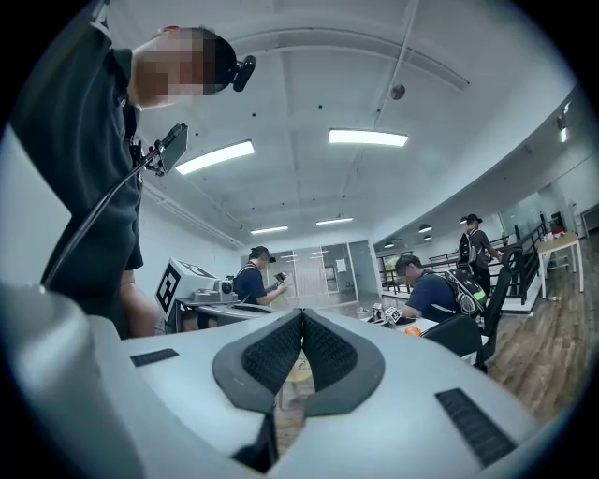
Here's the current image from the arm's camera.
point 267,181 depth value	336 centimetres
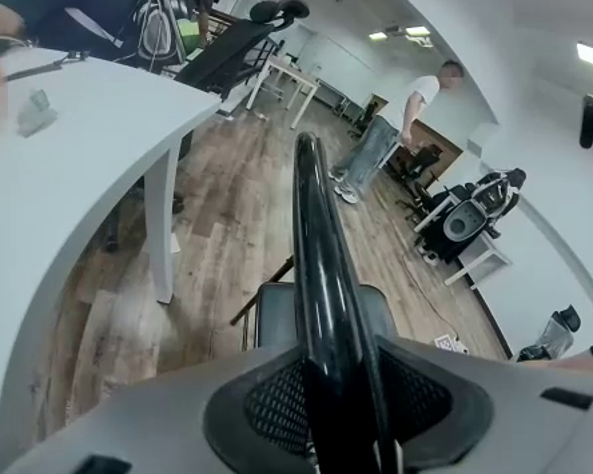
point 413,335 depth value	116 centimetres
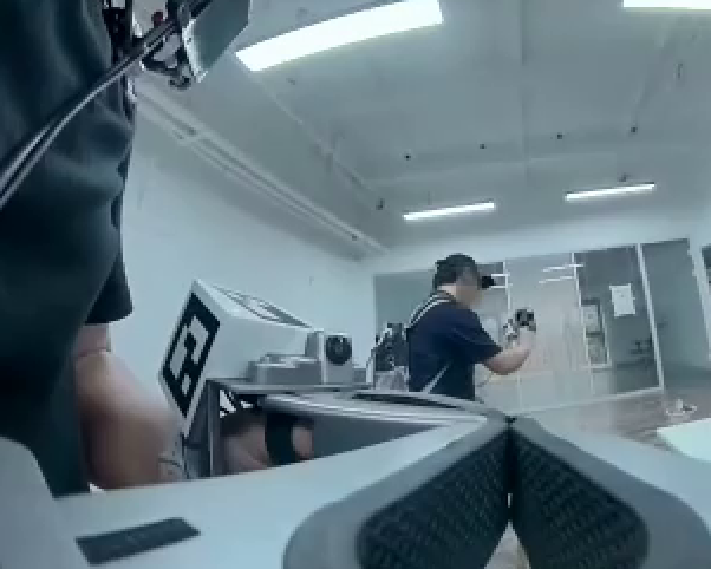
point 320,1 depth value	233 centimetres
